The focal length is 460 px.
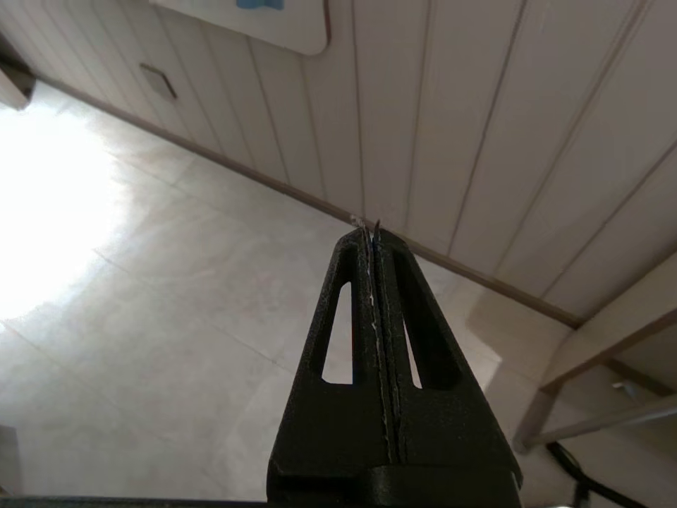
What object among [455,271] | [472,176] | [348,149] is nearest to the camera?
[472,176]

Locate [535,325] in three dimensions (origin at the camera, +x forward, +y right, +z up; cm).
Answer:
(111.4, 47.4, -17.2)

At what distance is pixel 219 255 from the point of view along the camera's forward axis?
4.256ft

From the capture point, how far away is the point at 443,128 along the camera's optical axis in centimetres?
80.5

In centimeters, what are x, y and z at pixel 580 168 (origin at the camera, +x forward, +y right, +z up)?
(71.8, 37.3, 13.2)

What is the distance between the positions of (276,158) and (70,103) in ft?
3.285

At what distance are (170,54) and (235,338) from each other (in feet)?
2.334

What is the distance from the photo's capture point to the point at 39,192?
1.479 metres

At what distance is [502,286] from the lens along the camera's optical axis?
3.689 ft

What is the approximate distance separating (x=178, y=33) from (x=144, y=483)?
3.328ft

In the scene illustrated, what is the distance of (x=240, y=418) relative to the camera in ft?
3.557

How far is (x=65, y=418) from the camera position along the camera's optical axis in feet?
3.650

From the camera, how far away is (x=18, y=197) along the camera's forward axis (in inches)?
58.05

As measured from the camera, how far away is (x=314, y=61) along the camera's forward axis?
0.845 metres

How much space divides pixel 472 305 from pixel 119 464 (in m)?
0.921

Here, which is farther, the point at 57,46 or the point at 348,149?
the point at 57,46

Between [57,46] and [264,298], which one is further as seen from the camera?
[57,46]

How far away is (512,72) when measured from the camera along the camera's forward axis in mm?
648

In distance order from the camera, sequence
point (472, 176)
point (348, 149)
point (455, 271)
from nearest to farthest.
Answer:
point (472, 176)
point (348, 149)
point (455, 271)

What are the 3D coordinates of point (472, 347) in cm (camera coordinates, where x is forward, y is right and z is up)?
(110.5, 31.9, -22.3)

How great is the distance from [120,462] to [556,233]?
1074 millimetres

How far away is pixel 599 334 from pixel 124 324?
3.665 feet
